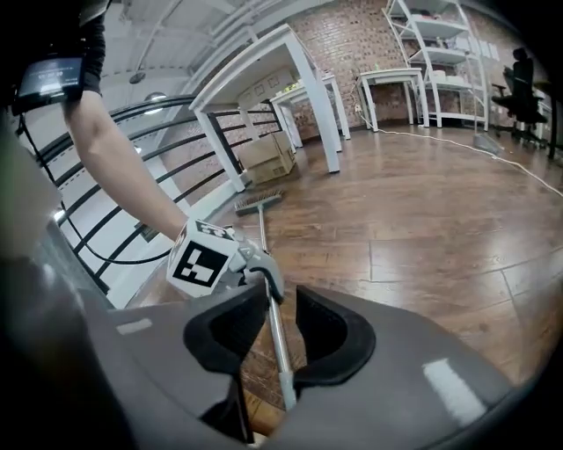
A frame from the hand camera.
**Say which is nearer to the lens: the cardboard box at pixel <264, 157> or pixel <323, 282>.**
Pixel <323, 282>.

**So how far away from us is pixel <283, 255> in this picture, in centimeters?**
About 32.6 cm.

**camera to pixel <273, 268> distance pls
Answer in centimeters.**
About 21.5 cm.

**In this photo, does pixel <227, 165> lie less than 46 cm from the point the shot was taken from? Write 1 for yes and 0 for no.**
0

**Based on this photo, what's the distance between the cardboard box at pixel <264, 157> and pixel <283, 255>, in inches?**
About 28.8 in.

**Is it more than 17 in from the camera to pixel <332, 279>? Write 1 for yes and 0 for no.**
0

